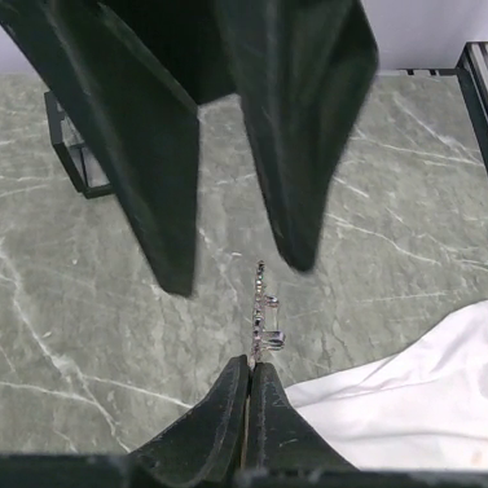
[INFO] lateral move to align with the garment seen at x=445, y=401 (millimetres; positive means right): 147
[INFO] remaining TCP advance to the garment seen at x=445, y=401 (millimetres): 134
